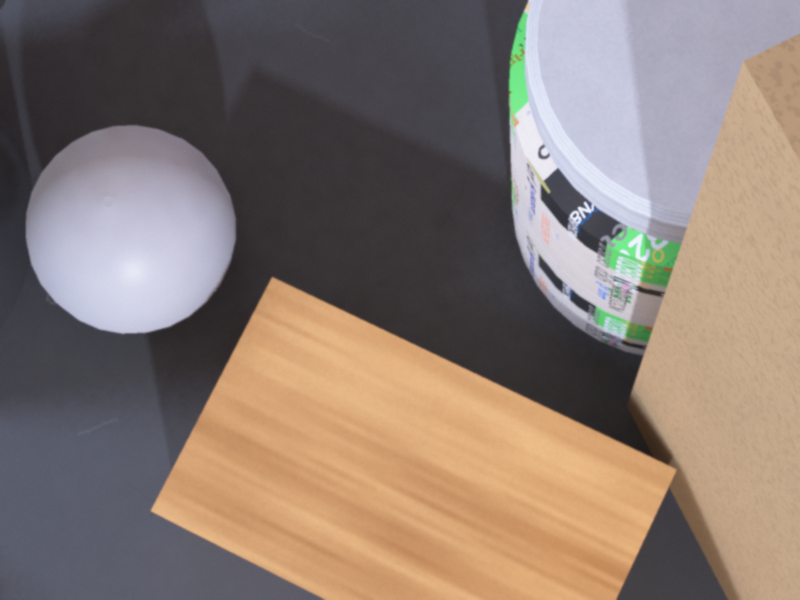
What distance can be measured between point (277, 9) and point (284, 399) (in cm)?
10.4

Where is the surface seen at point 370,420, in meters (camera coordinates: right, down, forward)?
(-0.006, 0.025, 0.370)

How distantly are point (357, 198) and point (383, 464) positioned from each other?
0.074 m

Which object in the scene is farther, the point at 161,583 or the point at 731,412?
the point at 161,583

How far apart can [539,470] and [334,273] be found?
75 millimetres

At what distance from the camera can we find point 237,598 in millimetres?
397

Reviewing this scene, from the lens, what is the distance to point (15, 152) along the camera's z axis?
0.414 m

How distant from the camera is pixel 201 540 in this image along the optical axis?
0.400 metres

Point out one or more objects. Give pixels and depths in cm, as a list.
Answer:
- ball (130, 229): 37.1 cm

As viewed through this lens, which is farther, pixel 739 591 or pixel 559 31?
pixel 739 591

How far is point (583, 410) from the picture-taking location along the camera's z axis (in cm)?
40.1

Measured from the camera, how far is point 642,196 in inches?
11.83

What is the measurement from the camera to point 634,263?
0.323 m

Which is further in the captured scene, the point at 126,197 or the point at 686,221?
the point at 126,197

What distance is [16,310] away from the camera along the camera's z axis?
16.32 inches

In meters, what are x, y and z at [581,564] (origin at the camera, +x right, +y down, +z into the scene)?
(0.036, 0.053, 0.360)

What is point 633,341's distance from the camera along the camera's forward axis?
0.385 m

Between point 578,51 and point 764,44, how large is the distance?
3.1cm
